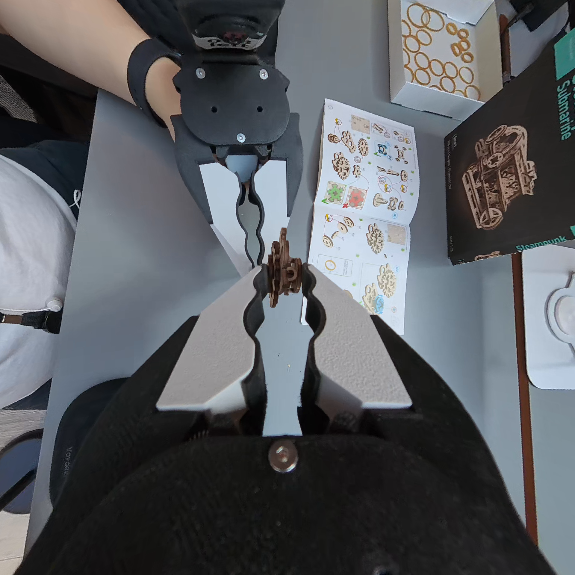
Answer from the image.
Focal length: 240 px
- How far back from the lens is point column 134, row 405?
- 6.3cm
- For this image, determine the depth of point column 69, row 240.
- 30.1cm
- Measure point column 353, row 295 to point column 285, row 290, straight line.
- 17.6cm
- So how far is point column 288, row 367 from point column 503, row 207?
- 30.9cm
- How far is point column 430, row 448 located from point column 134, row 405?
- 7.3cm
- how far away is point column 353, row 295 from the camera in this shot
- 30.9cm
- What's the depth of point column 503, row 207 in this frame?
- 27.8cm
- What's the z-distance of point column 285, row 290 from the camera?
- 15.5cm
